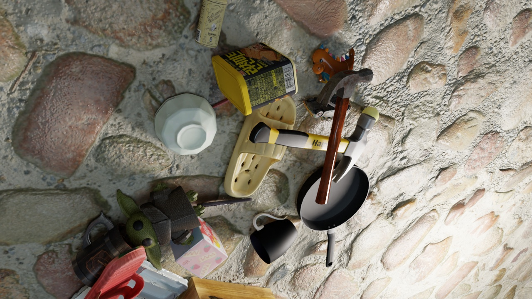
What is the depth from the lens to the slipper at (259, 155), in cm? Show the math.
Edges: (279, 99), (243, 197)
Physical size parallel to the image plane ≈ 21.6 cm
Apparent size = √((279 - 243)² + (197 - 99)²) = 104 px
Focal length ≈ 380 px
Depth = focal length × physical size / apparent size = 380 × 21.6 / 104 = 78.9 cm
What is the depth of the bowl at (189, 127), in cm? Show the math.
Edges: (154, 124), (216, 124)
Physical size parallel to the image plane ≈ 11.4 cm
Apparent size = 216 - 154 = 62 px
Depth = focal length × physical size / apparent size = 380 × 11.4 / 62 = 69.9 cm
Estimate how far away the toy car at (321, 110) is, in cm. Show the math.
Edges: (303, 103), (335, 103)
Physical size parallel to the image plane ≈ 7.0 cm
Apparent size = 335 - 303 = 32 px
Depth = focal length × physical size / apparent size = 380 × 7.0 / 32 = 83.1 cm
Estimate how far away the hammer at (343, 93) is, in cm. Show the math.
Edges: (366, 68), (317, 204)
Physical size parallel to the image plane ≈ 29.4 cm
Apparent size = √((366 - 317)² + (204 - 68)²) = 145 px
Depth = focal length × physical size / apparent size = 380 × 29.4 / 145 = 77.0 cm
